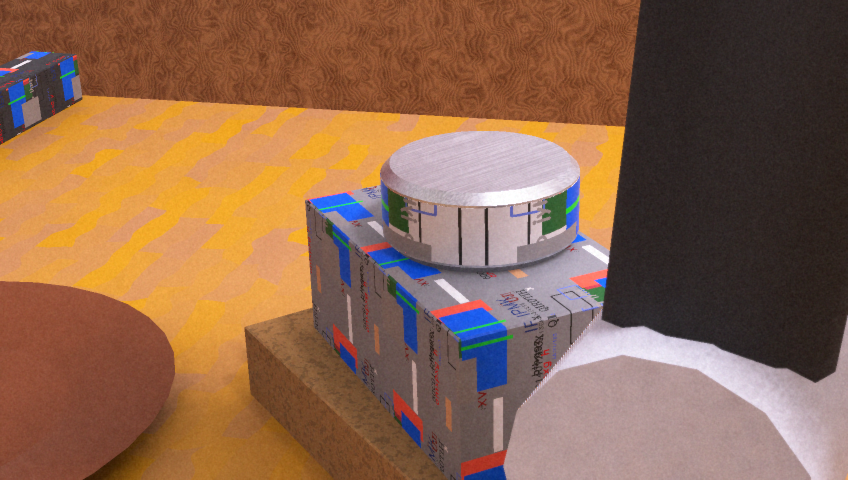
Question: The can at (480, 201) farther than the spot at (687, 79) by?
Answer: approx. 222 millimetres

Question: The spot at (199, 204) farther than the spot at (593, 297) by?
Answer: approx. 396 millimetres

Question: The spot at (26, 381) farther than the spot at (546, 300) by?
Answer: approx. 165 millimetres

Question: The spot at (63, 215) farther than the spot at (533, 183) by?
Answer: approx. 366 millimetres

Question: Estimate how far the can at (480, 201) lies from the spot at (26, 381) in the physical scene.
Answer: approx. 290 millimetres

